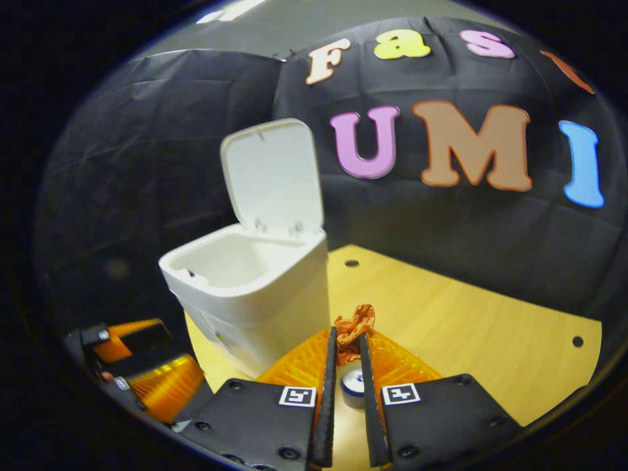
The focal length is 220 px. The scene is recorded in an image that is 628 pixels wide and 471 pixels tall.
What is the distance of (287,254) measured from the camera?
0.318 m

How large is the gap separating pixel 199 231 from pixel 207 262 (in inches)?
37.30

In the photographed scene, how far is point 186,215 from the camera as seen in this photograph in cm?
106.1

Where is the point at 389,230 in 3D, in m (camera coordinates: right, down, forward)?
(0.287, -0.026, 0.788)

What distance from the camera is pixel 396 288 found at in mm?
601

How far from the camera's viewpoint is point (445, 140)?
0.538 metres

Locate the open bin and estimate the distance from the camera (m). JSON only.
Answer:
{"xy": [255, 288], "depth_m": 0.173}

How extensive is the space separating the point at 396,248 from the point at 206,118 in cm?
123.8

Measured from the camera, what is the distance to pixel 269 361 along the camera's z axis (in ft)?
0.687

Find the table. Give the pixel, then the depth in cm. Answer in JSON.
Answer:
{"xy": [484, 327], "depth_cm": 36.3}

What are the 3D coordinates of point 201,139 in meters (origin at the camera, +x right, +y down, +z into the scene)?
(-0.639, -0.611, 0.965)

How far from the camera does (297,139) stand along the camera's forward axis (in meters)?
0.271

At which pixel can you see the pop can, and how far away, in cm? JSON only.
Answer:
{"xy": [353, 386], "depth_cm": 20.7}

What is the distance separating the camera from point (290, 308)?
0.219 meters

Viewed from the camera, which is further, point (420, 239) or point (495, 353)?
point (420, 239)

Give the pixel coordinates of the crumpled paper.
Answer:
(356, 322)

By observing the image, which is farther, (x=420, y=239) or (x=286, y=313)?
(x=420, y=239)

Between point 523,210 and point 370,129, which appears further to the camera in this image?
point 370,129

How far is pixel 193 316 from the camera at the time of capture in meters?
0.237

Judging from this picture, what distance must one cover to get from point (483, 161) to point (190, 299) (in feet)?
2.556

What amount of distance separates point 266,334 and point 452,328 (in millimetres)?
452
